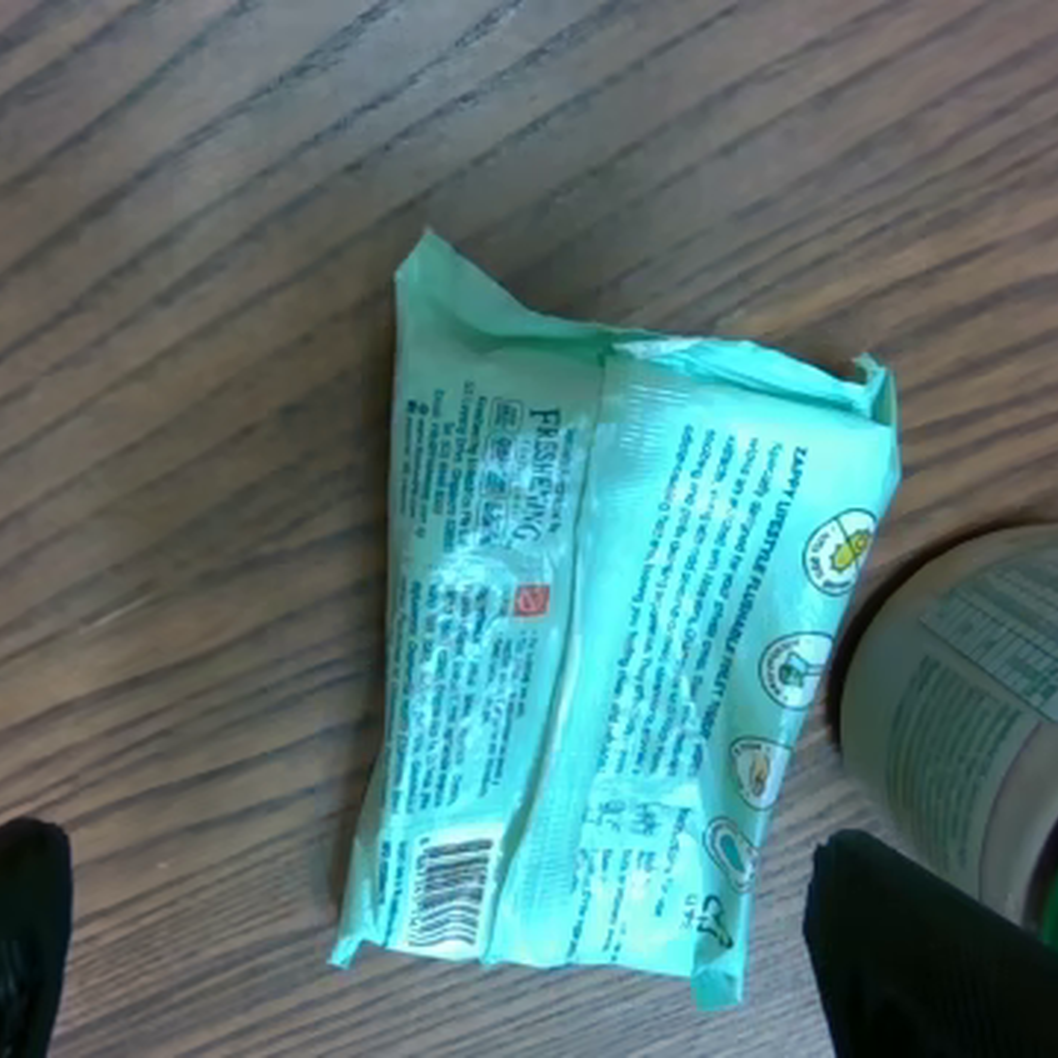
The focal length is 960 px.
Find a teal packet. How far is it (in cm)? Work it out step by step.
Pixel: (648, 474)
Edges: (390, 601), (831, 650)
Size in the image = sqrt((831 - 390)^2 + (650 - 601)^2) = 444 px
True size ≈ 6.5 cm
Depth = focal length * true size / size in the image = 960 * 6.5 / 444 = 14.1 cm
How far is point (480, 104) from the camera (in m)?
0.144
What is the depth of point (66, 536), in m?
0.161
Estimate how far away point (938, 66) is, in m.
0.145
